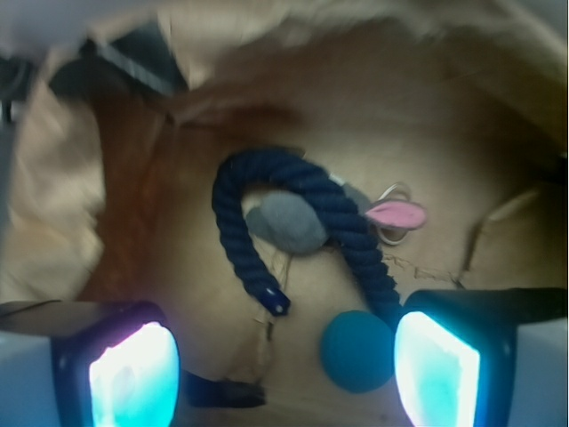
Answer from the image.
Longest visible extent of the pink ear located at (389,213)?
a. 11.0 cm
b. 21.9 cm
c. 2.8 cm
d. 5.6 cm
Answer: c.
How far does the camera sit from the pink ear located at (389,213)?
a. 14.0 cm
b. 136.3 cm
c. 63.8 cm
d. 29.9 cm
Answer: a.
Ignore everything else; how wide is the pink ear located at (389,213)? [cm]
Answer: 1.3 cm
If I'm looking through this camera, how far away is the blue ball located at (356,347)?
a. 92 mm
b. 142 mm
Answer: b.
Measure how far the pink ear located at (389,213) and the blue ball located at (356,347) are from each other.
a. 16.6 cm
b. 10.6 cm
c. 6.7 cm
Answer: c.
